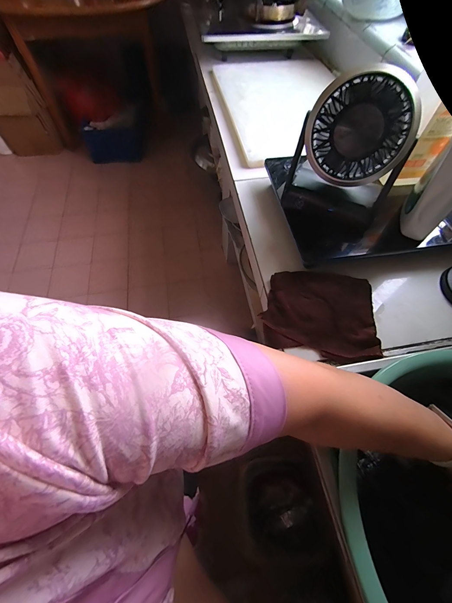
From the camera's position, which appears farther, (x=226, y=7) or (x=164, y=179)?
(x=164, y=179)

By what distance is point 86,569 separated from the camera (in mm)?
169

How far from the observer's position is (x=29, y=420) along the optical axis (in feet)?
0.354

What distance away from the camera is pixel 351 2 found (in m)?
0.755

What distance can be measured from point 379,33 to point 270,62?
339 mm

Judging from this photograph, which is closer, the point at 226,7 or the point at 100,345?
the point at 100,345

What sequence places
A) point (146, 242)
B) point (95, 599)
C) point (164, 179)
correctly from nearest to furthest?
point (95, 599), point (146, 242), point (164, 179)

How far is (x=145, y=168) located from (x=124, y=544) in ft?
6.629

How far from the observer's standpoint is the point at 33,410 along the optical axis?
0.357ft

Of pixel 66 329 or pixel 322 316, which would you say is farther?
pixel 322 316

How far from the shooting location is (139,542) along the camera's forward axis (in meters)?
0.209

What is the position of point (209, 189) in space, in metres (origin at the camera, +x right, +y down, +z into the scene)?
(-0.100, -0.675, 1.587)

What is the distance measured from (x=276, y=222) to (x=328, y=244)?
0.474 feet

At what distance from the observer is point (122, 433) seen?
0.133m

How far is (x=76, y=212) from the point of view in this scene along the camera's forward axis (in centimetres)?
165.7

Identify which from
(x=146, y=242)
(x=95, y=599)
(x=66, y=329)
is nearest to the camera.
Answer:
(x=66, y=329)

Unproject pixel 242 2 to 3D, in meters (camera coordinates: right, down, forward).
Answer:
(0.057, -1.039, 0.919)

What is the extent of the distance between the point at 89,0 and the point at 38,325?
2.210 m

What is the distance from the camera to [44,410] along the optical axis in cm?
11.2

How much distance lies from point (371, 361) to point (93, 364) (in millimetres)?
395

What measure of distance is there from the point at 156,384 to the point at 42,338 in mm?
60

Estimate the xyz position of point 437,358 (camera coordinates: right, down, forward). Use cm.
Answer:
(31.3, 8.5, 39.2)

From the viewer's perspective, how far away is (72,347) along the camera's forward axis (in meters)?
0.127
